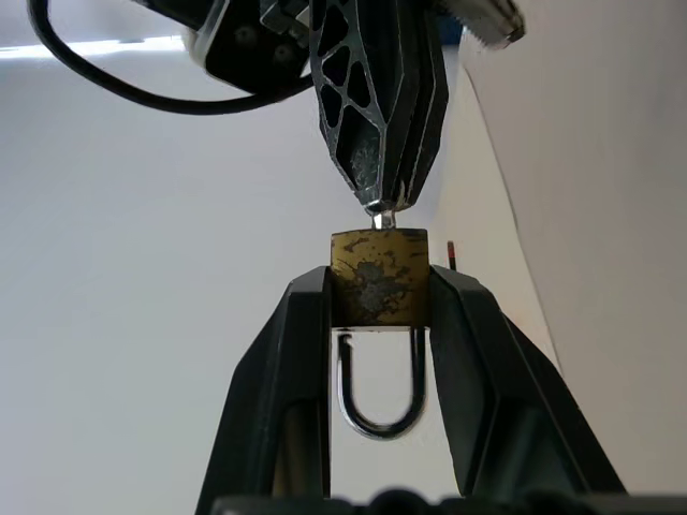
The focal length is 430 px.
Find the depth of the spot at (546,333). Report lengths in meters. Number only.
0.333
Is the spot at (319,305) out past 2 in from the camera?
Yes
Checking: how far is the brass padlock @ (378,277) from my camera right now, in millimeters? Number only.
93
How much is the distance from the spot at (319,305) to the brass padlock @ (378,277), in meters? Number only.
0.020
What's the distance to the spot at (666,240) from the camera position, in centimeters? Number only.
18.7
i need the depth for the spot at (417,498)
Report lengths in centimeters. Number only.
4.6
